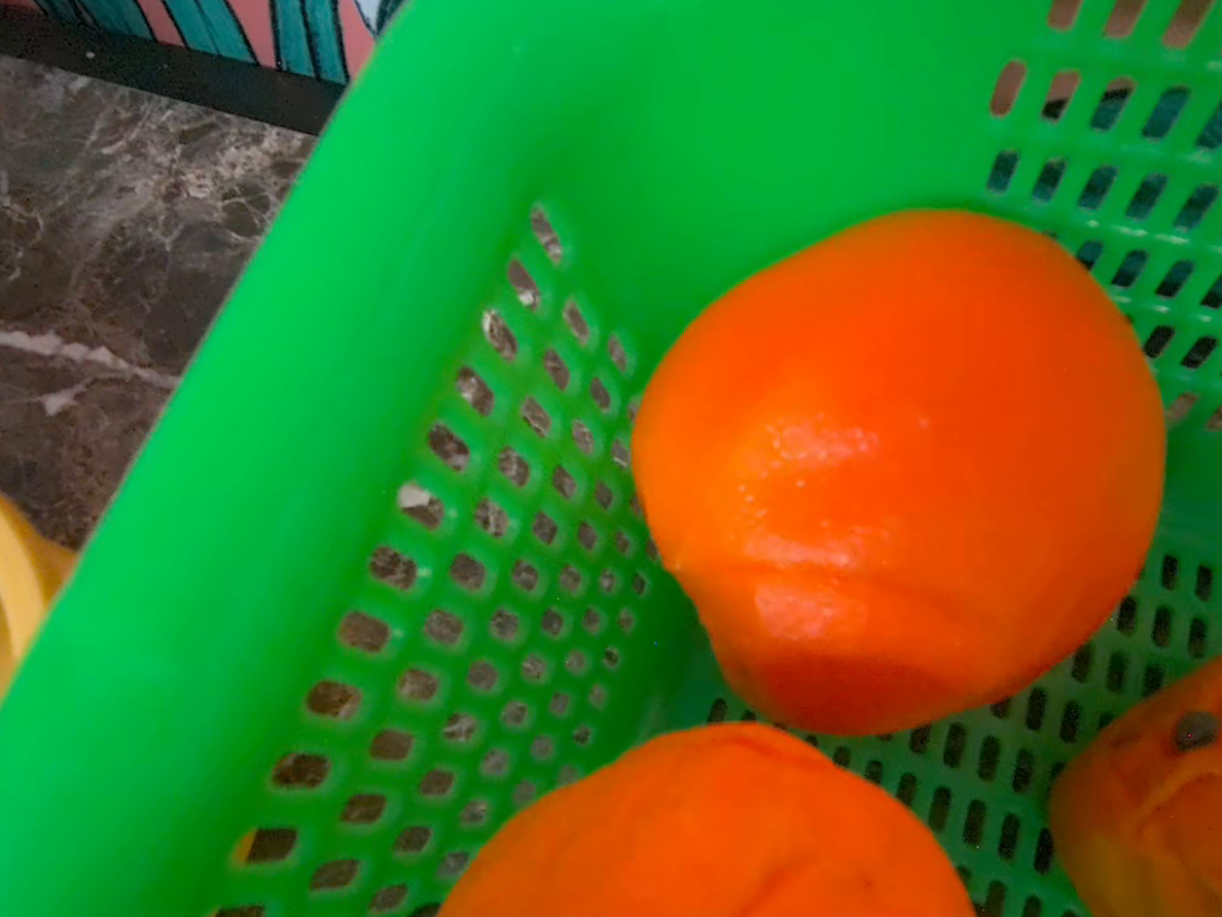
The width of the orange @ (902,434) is 2.6 inches.
